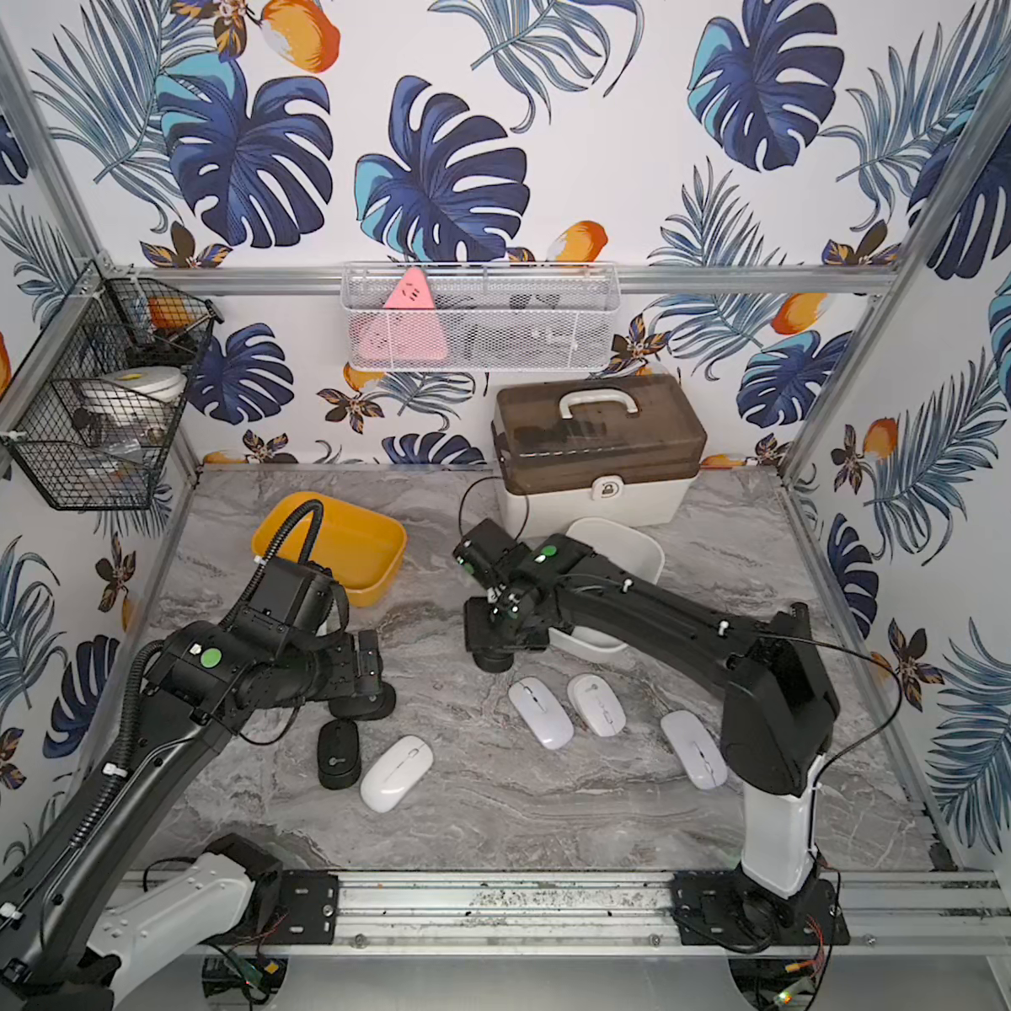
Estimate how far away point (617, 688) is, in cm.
94.1
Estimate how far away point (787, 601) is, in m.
1.044
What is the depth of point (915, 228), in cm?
89.4
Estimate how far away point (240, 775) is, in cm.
86.9
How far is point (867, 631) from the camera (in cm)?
104.5
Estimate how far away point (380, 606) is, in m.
1.039
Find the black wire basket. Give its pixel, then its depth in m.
(94, 403), 0.818 m
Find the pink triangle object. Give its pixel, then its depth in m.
(408, 329), 0.887 m
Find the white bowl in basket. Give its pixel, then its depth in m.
(133, 392), 0.808 m
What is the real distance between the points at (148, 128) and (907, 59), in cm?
93.8
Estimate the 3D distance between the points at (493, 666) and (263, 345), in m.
0.657
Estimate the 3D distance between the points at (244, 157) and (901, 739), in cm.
125.2
